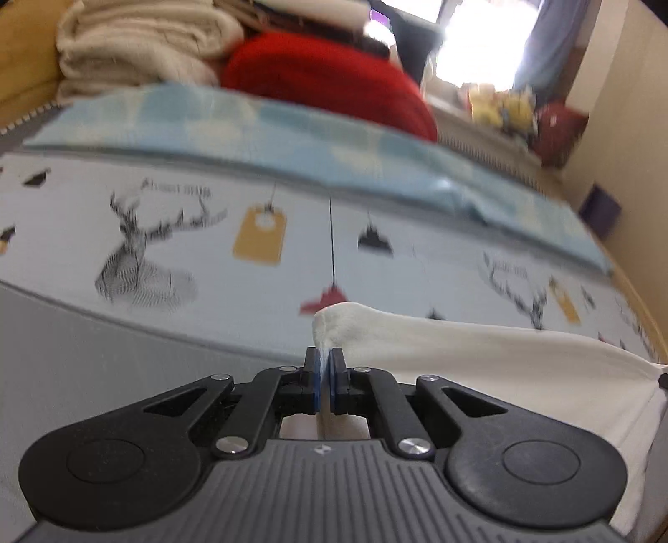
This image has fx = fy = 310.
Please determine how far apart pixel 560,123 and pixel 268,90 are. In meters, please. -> About 1.400 m apart.
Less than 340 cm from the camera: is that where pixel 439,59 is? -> yep
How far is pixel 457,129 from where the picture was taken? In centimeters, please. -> It's 115.7 cm away.
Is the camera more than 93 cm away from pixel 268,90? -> nope
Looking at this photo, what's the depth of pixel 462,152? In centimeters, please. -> Approximately 114.9 cm.
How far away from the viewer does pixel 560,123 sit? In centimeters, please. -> Maybe 107.5 cm.
